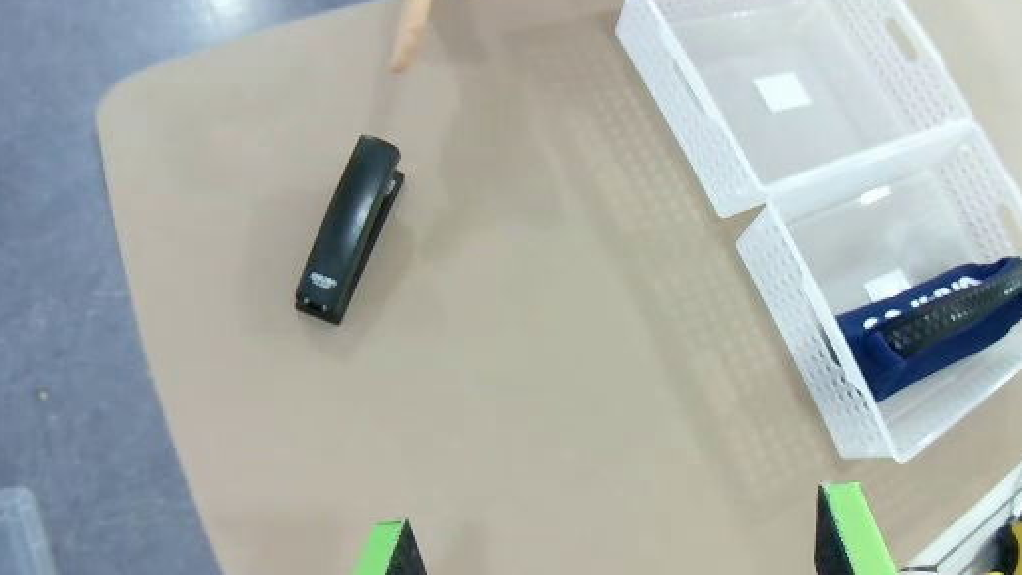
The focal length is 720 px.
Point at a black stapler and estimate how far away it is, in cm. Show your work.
Location: (372, 181)
Endpoints: (312, 314), (387, 143)
Size in pixels = √((387 - 312)² + (314 - 143)²) = 187 px
Physical size ≈ 11.9 cm
Distance = focal length × physical size / size in pixels = 720 × 11.9 / 187 = 45.8 cm
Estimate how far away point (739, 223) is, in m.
0.57
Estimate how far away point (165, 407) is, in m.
0.41
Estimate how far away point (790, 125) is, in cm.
61.5
